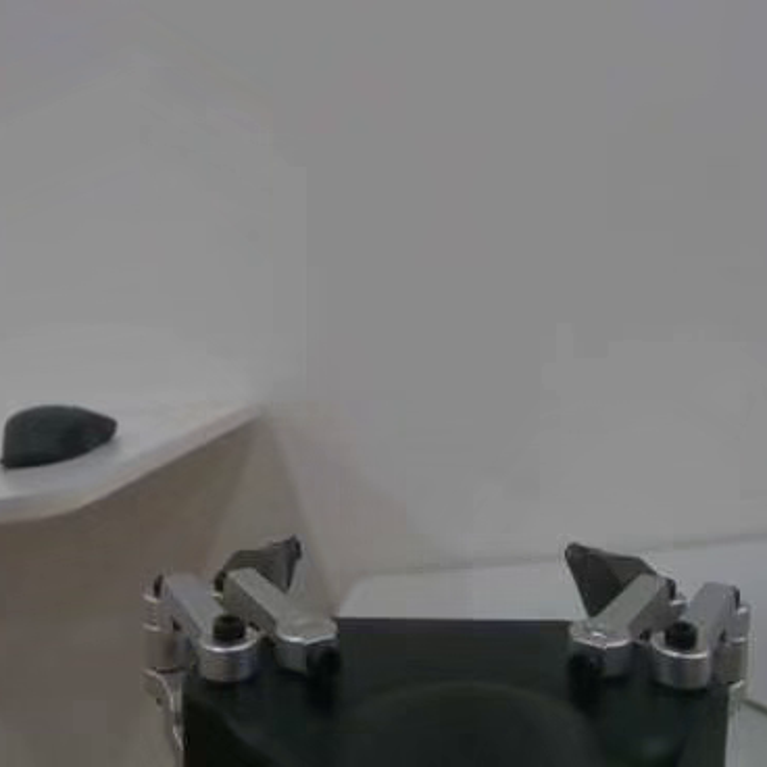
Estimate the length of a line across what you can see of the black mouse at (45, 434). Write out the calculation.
Actual size ≈ 8.3 cm
Opposite edges: (6, 440), (115, 425)
Apparent size = √((115 − 6)² + (440 − 425)²) = 110 px
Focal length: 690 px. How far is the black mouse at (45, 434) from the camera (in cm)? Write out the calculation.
Depth = focal length × actual size ÷ apparent size = 690 × 8.3 ÷ 110 = 52.1 cm
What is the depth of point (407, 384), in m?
0.708
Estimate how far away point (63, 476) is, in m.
0.460
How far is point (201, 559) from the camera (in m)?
0.772
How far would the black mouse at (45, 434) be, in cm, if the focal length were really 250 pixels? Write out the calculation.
Depth = focal length × actual size ÷ apparent size = 250 × 8.3 ÷ 110 = 18.9 cm
